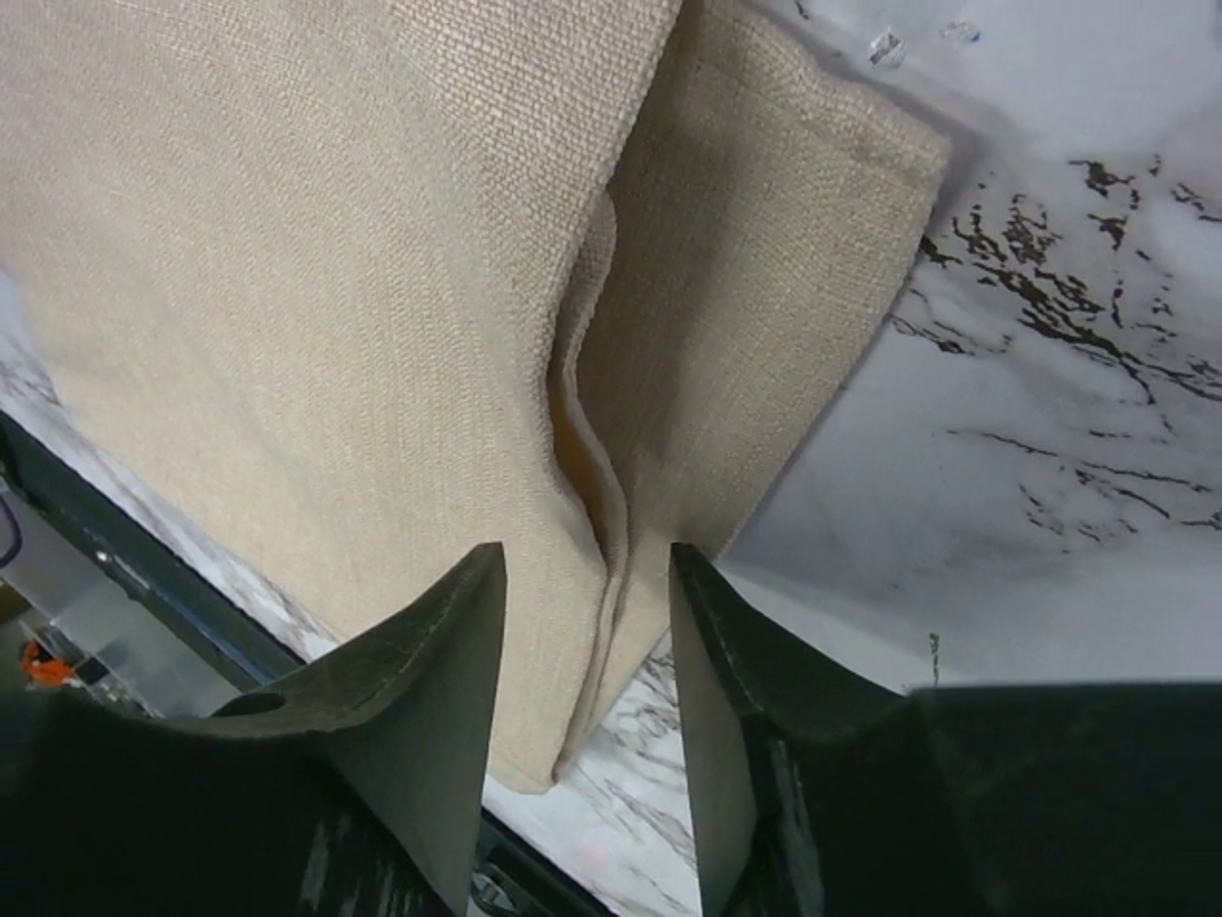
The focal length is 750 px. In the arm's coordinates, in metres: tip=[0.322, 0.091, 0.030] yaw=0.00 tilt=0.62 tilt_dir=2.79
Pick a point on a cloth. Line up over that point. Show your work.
Cloth: at (354, 262)
Where the gripper would land: (607, 538)
Gap right in the image ≈ -0.066 m
Gap up in the image ≈ 0.044 m
Image right, in the arm's axes = (cos(yaw), sin(yaw)) = (cos(0.00), sin(0.00)) = (1.000, 0.000)
Image up, in the arm's axes = (-sin(yaw), cos(yaw)) = (0.000, 1.000)
Move = gap right × image right + gap up × image up = -0.066 × (1.000, 0.000) + 0.044 × (0.000, 1.000) = (-0.066, 0.044) m
New position = tip + move = (0.322, 0.091) + (-0.066, 0.044) = (0.256, 0.135) m
Length of the move = √((-0.066)² + 0.044²) = 0.079 m
Lined up before moving (within 0.02 m)? 0.079 ≥ 0.02, so no
